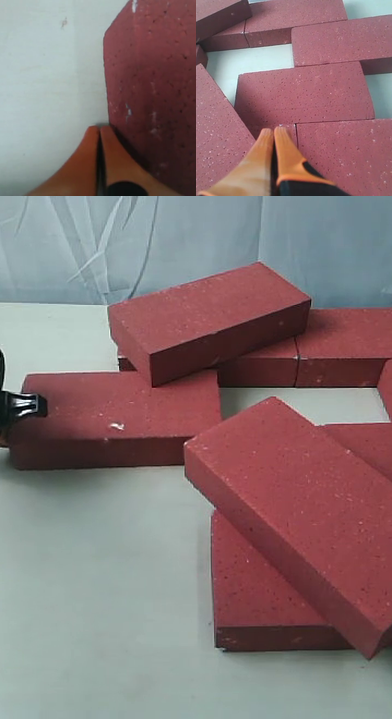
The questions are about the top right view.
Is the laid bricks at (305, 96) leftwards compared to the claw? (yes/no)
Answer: no
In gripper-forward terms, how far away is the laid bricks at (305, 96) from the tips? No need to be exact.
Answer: 0.23 m
